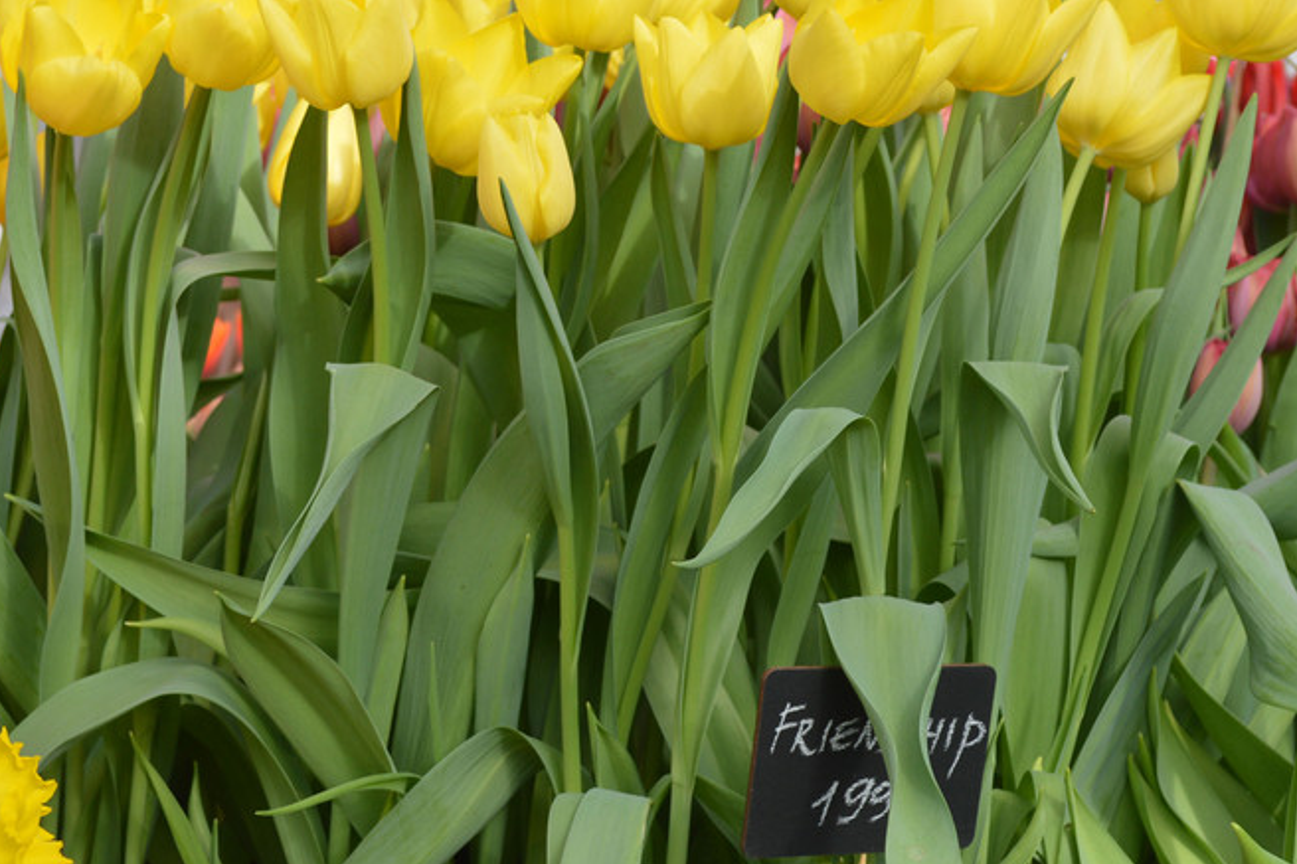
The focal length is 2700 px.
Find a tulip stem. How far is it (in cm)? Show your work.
Location: (916, 321)
Edge pixels: (872, 594), (963, 91)
Size in pixels = sqrt((963 - 872)^2 + (594 - 91)^2) = 511 px
True size ≈ 15.7 cm
Depth = focal length * true size / size in pixels = 2700 * 15.7 / 511 = 83.0 cm
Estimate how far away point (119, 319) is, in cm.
88.3
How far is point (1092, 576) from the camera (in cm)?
90.4
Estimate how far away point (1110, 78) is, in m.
0.853
